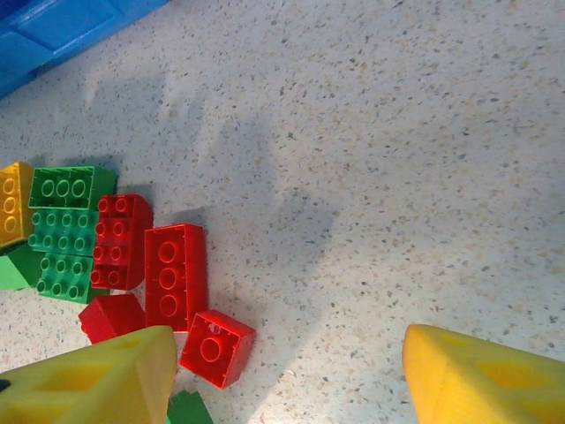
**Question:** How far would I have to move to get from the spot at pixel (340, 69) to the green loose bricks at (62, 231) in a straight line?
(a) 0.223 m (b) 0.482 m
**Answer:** a

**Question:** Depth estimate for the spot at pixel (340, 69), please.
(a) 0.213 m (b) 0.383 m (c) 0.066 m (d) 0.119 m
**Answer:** a

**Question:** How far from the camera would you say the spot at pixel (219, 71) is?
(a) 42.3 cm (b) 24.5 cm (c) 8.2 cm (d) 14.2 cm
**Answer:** b

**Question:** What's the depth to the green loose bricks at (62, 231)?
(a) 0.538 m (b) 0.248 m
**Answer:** b

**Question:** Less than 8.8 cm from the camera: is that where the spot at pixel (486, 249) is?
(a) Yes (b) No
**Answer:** b

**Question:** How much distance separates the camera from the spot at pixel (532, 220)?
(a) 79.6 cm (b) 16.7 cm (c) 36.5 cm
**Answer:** b

